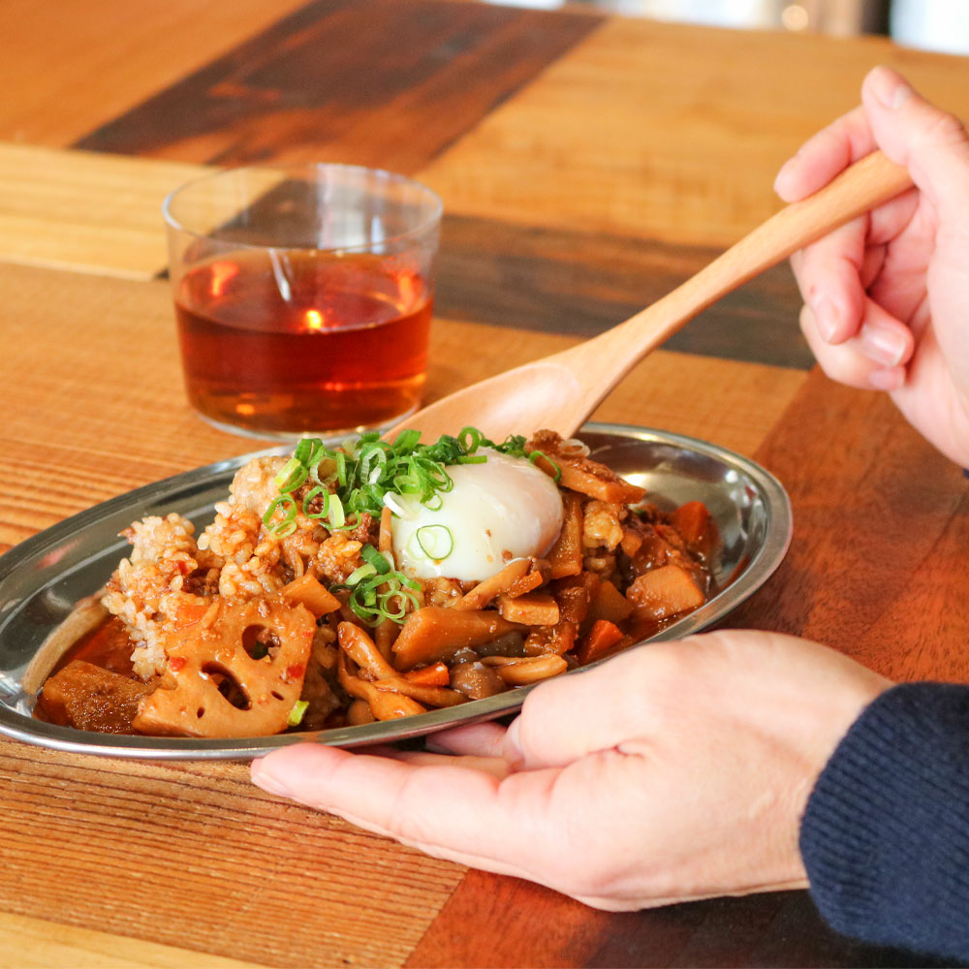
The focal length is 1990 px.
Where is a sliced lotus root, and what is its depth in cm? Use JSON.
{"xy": [233, 672], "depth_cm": 51.7}
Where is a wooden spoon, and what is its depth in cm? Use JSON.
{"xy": [635, 337], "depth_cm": 64.4}
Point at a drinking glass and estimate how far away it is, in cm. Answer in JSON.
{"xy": [302, 296], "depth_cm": 66.3}
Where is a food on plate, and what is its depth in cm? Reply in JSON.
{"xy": [379, 587], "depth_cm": 55.1}
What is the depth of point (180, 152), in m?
0.937
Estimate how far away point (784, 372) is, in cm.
75.0
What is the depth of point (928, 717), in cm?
47.6
